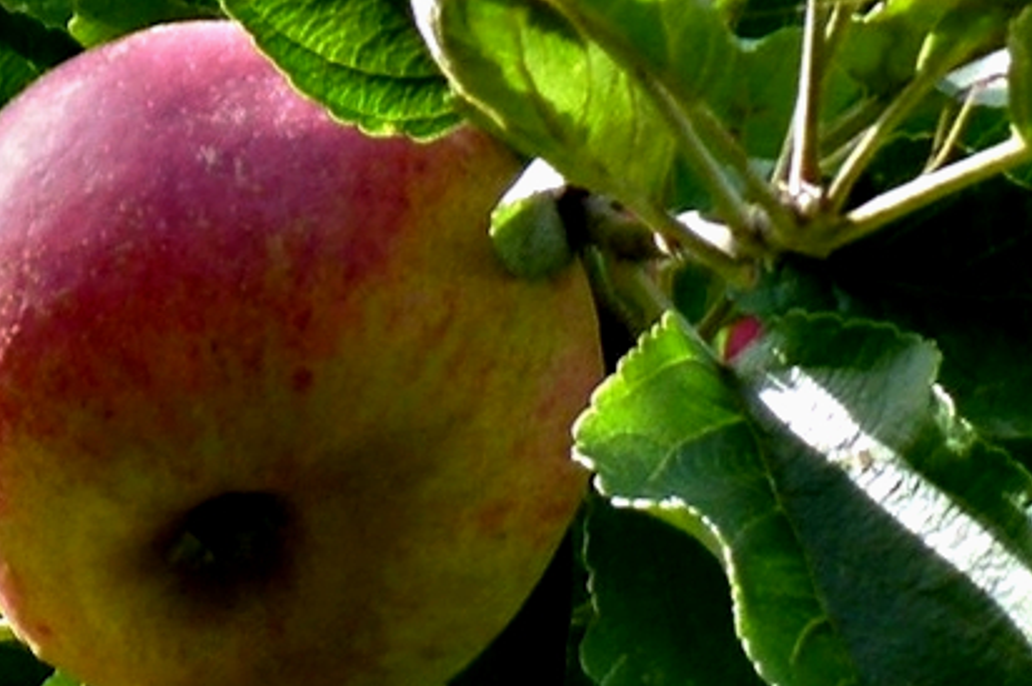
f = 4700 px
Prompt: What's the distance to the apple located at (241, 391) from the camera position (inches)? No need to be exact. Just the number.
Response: 17

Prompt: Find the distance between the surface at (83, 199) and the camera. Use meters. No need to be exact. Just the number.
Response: 0.43

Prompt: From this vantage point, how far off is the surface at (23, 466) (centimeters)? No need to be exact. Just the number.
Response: 43

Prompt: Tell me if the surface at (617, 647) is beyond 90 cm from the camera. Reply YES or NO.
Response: NO

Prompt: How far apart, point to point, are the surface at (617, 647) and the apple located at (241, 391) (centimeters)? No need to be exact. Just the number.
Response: 4

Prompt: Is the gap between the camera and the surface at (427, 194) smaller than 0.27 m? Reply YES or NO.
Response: NO

